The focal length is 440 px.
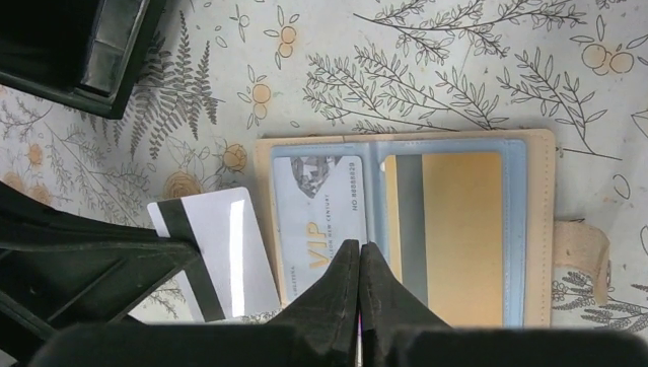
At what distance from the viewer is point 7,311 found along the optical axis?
229 mm

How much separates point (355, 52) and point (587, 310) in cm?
16.4

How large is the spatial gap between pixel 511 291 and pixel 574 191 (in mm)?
52

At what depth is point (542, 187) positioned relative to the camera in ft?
0.59

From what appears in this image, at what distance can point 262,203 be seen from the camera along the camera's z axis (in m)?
0.27

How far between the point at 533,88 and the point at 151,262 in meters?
0.21

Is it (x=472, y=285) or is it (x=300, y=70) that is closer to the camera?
(x=472, y=285)

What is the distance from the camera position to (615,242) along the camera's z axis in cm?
17.3

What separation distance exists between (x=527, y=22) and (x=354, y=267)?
135 mm

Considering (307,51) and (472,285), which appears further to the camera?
(307,51)

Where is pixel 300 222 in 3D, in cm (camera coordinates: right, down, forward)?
(-1.2, 2.2, 24.5)

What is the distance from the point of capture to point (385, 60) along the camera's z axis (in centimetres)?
21.5

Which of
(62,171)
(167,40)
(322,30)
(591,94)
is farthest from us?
(62,171)

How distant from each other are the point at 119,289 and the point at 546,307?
22.0 cm

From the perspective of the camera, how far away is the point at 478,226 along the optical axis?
19.4 cm

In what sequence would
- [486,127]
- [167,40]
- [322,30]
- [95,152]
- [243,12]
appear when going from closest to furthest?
[486,127]
[322,30]
[243,12]
[167,40]
[95,152]

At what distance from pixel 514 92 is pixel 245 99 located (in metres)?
0.15

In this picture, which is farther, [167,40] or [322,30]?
[167,40]

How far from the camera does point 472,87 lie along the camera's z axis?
0.642ft

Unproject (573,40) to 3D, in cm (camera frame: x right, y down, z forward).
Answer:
(10.2, -5.9, 17.2)

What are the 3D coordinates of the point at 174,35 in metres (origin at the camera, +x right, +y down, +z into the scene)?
(-0.092, -0.092, 0.286)

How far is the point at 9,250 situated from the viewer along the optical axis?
0.23 metres

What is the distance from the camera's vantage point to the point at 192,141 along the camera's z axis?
0.959ft
